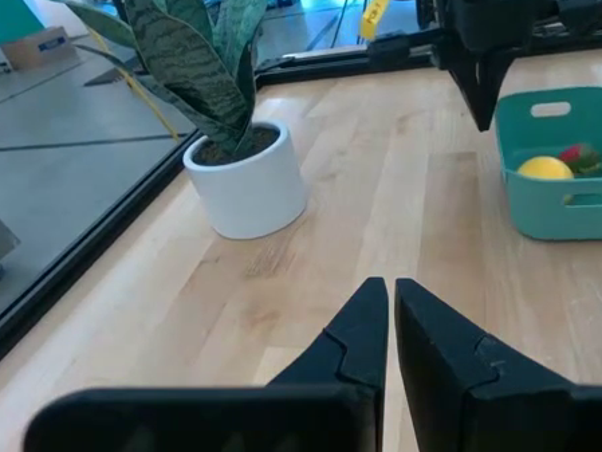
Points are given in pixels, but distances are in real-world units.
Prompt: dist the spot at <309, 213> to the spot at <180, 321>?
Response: about 14.6 cm

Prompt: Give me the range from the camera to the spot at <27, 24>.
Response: about 532.2 cm

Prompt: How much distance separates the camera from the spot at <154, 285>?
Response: about 37.5 cm

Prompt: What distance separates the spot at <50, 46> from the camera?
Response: about 543.8 cm

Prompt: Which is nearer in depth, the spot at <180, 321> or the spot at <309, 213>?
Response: the spot at <180, 321>

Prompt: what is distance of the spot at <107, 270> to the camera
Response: about 41.2 cm

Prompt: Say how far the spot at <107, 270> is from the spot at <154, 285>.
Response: about 6.5 cm

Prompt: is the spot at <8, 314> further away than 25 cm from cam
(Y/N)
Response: Y

